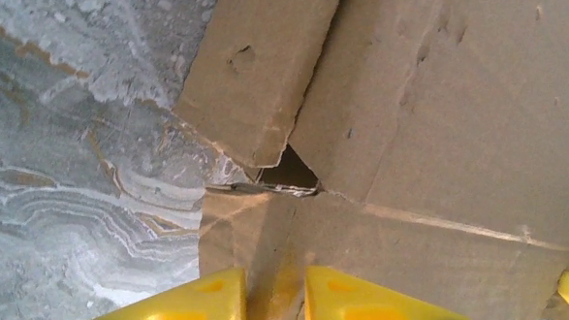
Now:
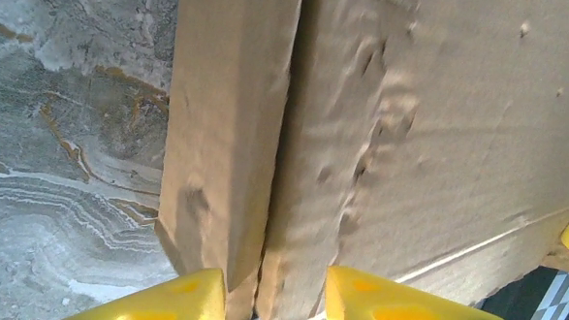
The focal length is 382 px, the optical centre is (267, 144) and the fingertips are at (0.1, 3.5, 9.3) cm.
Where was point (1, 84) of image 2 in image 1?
[59, 112]
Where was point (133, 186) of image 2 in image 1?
[156, 201]
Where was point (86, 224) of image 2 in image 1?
[114, 234]
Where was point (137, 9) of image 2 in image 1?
[172, 51]
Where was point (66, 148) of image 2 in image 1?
[104, 167]
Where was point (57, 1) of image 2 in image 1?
[111, 45]
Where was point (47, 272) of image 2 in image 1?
[77, 277]
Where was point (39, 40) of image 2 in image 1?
[93, 76]
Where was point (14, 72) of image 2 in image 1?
[70, 102]
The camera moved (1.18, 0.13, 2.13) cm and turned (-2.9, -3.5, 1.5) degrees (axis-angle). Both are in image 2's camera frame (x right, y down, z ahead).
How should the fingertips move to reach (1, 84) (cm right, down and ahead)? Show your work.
Same point in image 1: (59, 112)
Lens distortion: small
Corrected for the turn = (59, 112) rotated by (2.9, 3.5, -1.5) degrees = (86, 99)
Parallax in x = 86 − 1 = 85 px
Pixels from centre = 86 − 267 = -181 px
Depth = (focal length × move right − pixels from centre × move ahead) / parallax = (382 × 1.18 − (-181) × 2.13) / 85 = (450.76 − (-385.53)) / 85 = 836.29 / 85 = 9.8 cm
Right of the camera = (x − centre x) × depth / focal length = (1 − 267) × 9.8 / 382 = -6.8 cm
Down from the camera = (y − centre y) × depth / focal length = (84 − 144) × 9.8 / 382 = -1.5 cm
From the fingertips = (right, down, depth) − fingertips = (-6.8, -1.5, 9.8) − (0.1, 3.5, 9.3) = (-6.9, -5.0, 0.5) cm
Is that point where the fingertips would close? no
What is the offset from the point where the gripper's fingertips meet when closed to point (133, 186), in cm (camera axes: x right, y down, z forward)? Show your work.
Same point in image 1: (156, 201)
Lens distortion: small
Corrected for the turn = (156, 201) rotated by (2.9, 3.5, -1.5) degrees = (183, 183)
Parallax in x = 183 − 133 = 50 px
Pixels from centre = 183 − 267 = -84 px
Depth = (focal length × move right − pixels from centre × move ahead) / parallax = (382 × 1.18 − (-84) × 2.13) / 50 = (450.76 − (-178.92)) / 50 = 629.68 / 50 = 12.6 cm
Right of the camera = (x − centre x) × depth / focal length = (133 − 267) × 12.6 / 382 = -4.4 cm
Down from the camera = (y − centre y) × depth / focal length = (186 − 144) × 12.6 / 382 = 1.4 cm
From the fingertips = (right, down, depth) − fingertips = (-4.4, 1.4, 12.6) − (0.1, 3.5, 9.3) = (-4.5, -2.1, 3.3) cm
Is that point where the fingertips would close? no
